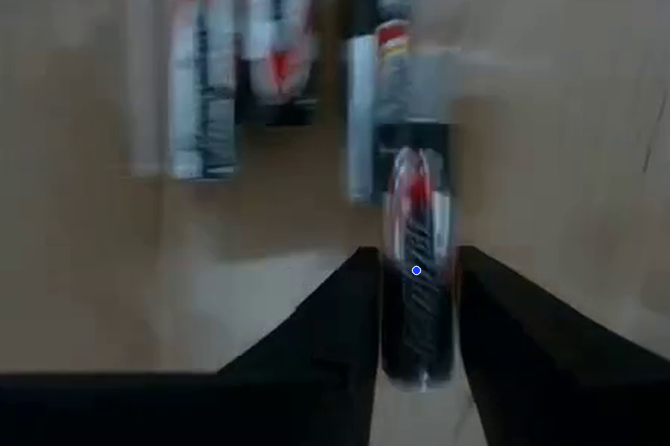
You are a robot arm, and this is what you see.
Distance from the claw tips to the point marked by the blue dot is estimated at 17 millimeters.
